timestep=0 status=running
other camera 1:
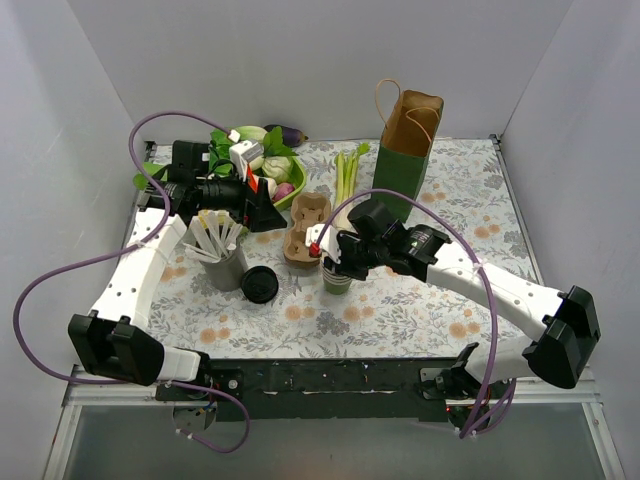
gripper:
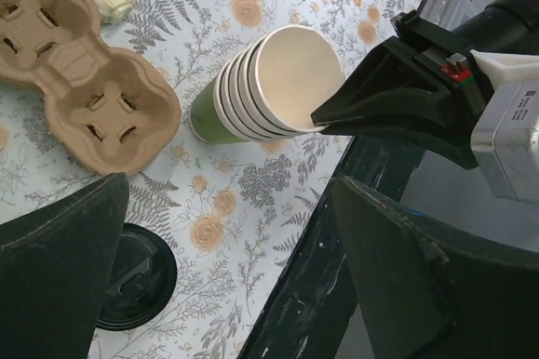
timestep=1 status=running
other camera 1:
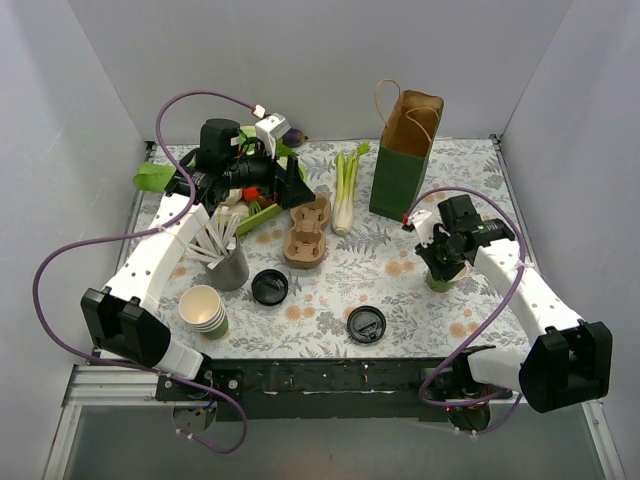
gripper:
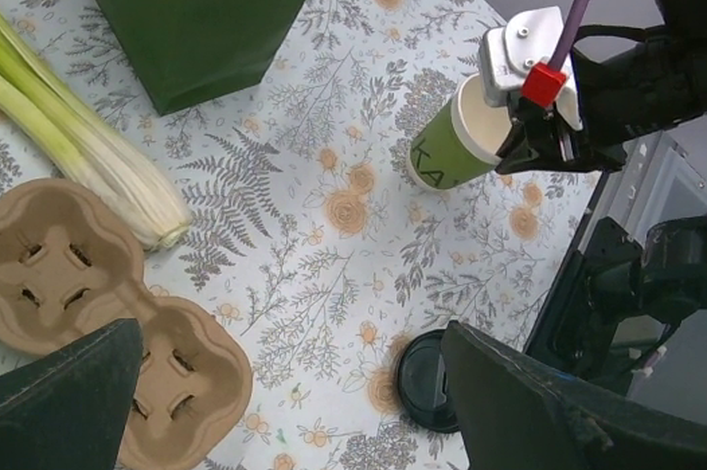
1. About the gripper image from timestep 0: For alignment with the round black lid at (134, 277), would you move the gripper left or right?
left
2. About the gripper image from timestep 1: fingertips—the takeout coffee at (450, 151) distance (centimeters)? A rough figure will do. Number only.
37
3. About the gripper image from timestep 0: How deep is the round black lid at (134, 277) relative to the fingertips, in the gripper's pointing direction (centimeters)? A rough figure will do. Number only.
4
